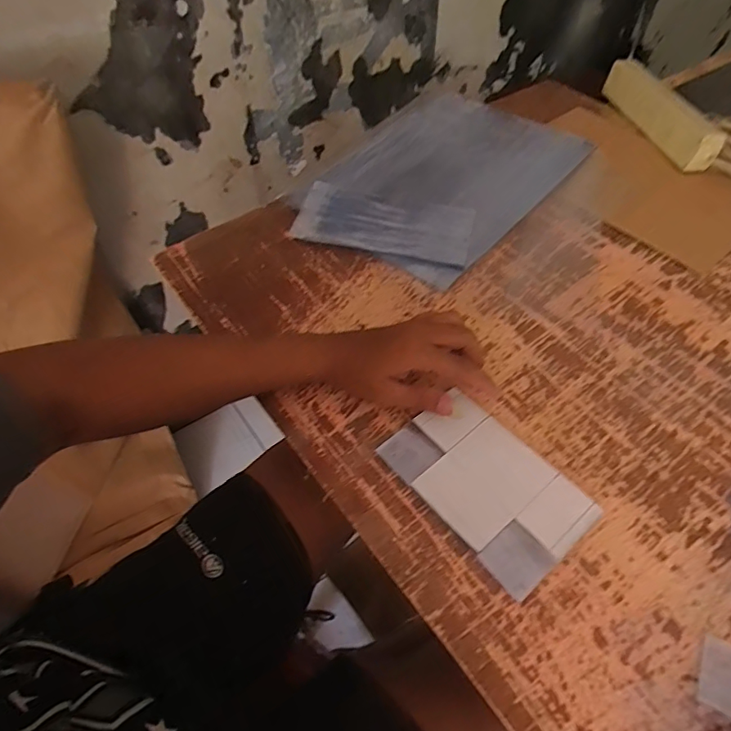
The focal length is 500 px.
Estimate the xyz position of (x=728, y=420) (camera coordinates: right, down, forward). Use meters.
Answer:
(0.352, 0.053, 0.480)

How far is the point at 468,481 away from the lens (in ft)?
1.444

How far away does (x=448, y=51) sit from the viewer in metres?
1.169

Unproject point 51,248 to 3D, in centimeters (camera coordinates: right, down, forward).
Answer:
(-51.5, -19.3, 81.4)

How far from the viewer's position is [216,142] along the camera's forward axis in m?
0.989

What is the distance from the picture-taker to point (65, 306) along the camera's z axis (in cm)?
87.4

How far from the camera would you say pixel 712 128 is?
695 mm

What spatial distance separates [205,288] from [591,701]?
552 mm

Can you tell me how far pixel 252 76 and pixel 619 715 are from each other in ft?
3.461

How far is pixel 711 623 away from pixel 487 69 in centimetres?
130.8

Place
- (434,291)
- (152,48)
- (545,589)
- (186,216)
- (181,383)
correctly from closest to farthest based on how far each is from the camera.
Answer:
(545,589) < (181,383) < (434,291) < (152,48) < (186,216)

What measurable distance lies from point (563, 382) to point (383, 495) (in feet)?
0.729

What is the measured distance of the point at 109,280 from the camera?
1.068 metres

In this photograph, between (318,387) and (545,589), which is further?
(318,387)

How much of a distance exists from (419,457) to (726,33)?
2.496m

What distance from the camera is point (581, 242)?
0.637 metres

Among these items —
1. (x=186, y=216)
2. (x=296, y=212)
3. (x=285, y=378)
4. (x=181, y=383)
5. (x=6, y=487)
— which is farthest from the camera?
(x=186, y=216)

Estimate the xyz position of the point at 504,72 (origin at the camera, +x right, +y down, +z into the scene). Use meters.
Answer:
(0.369, -0.781, 1.320)

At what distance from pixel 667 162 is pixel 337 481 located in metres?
0.699

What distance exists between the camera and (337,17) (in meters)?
0.954

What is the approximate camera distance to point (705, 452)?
458mm

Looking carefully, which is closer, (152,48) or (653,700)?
(653,700)

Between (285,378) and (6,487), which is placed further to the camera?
(285,378)
